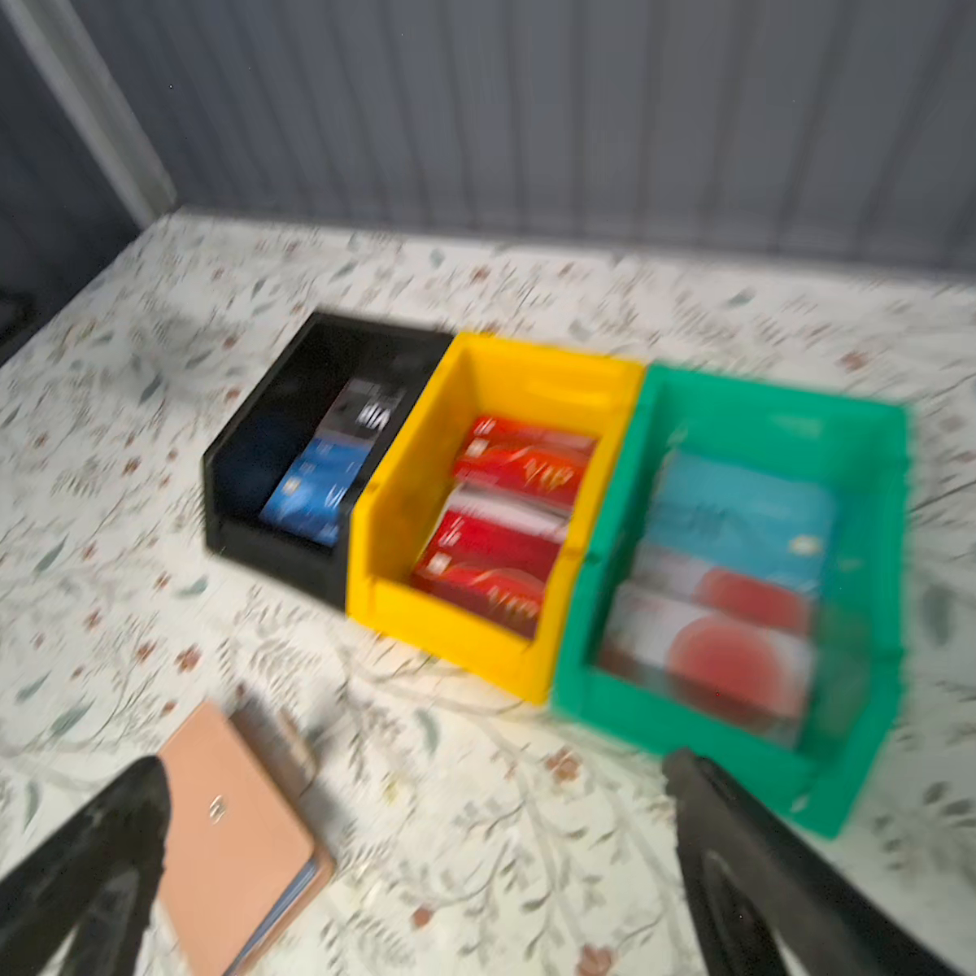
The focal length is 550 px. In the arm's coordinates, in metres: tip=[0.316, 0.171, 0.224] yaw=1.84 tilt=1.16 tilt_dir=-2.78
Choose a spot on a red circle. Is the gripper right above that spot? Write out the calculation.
Red circle: at (713, 651)
Spot straight below the gripper: (523, 896)
Error right in the picture ≈ 0.105 m
Error up in the picture ≈ 0.091 m
Picture right, in the arm's axes = (cos(yaw), sin(yaw)) = (cos(1.84), sin(1.84)) = (-0.266, 0.964)
Picture up, in the arm's axes = (-sin(yaw), cos(yaw)) = (-0.964, -0.266)
Move = error right · picture right + error up · picture up = 0.105 · (-0.266, 0.964) + 0.091 · (-0.964, -0.266) = (-0.116, 0.077) m
New position = tip + move = (0.316, 0.171) + (-0.116, 0.077) = (0.200, 0.248) m
Length of the move = √((-0.116)² + 0.077²) = 0.139 m
Lined up (within 0.02 m)? 0.139 ≥ 0.02, so no
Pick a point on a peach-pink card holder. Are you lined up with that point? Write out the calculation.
Peach-pink card holder: at (231, 838)
Spot straight below the gripper: (523, 896)
Error right in the picture ≈ -0.145 m
Error up in the picture ≈ 0.022 m
Picture right, in the arm's axes = (cos(yaw), sin(yaw)) = (cos(1.84), sin(1.84)) = (-0.266, 0.964)
Picture up, in the arm's axes = (-sin(yaw), cos(yaw)) = (-0.964, -0.266)
Move = error right · picture right + error up · picture up = -0.145 · (-0.266, 0.964) + 0.022 · (-0.964, -0.266) = (0.017, -0.146) m
New position = tip + move = (0.316, 0.171) + (0.017, -0.146) = (0.333, 0.025) m
Length of the move = √(0.017² + (-0.146)²) = 0.147 m
Lined up (within 0.02 m)? 0.147 ≥ 0.02, so no
